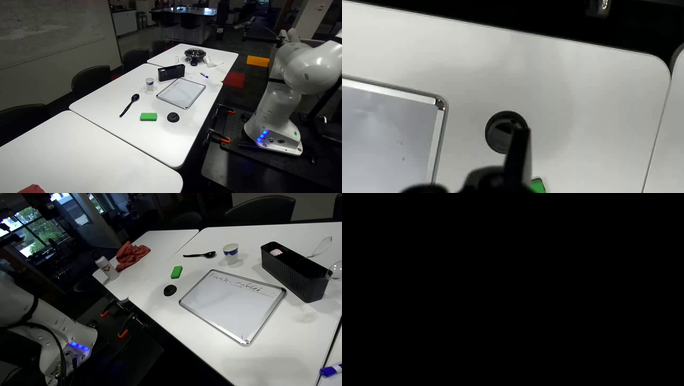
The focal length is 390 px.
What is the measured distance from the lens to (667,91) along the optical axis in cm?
68.8

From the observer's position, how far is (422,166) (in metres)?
0.74

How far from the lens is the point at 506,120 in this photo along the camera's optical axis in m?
0.70

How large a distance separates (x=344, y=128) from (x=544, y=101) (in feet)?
1.17

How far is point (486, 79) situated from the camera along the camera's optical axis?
0.69 meters

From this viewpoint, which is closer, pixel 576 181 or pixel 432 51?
pixel 432 51

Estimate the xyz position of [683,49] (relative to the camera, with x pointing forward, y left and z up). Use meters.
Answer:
(0.668, -0.307, 0.085)

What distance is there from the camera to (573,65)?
2.235ft

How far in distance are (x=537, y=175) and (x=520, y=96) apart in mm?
160

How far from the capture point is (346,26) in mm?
677

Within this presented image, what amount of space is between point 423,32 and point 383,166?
0.846ft

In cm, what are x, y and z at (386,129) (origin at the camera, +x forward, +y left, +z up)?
(72.2, 22.2, -5.8)

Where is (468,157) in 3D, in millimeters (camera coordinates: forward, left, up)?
(734, 80, -113)

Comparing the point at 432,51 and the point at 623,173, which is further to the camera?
the point at 623,173

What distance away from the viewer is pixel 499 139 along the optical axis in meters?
0.70

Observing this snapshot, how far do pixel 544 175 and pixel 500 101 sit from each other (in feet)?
0.55

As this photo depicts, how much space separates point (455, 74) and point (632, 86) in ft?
1.04

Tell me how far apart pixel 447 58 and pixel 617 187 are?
1.319 feet

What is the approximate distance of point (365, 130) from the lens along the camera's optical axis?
724 mm

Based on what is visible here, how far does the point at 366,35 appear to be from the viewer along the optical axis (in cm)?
68.0

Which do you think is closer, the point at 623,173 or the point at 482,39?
the point at 482,39
